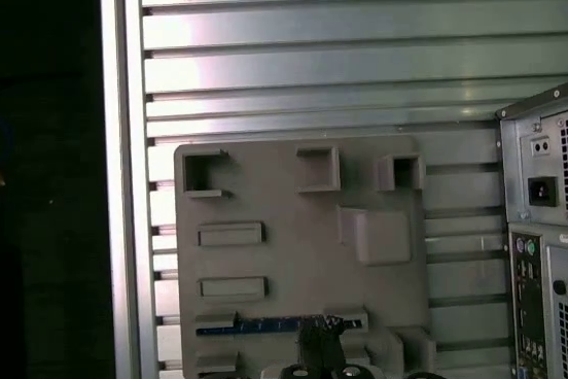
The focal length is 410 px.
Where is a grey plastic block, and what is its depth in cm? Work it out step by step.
Pixel: (247, 232)
Opposite edges: (197, 235), (261, 232)
Apparent size = sqrt((261 - 197)^2 + (235 - 232)^2) = 64 px
True size: about 5.4 cm
Distance = focal length * true size / apparent size = 410 * 5.4 / 64 = 34.6 cm
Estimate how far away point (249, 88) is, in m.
0.369
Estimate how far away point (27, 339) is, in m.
1.153
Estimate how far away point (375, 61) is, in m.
0.371
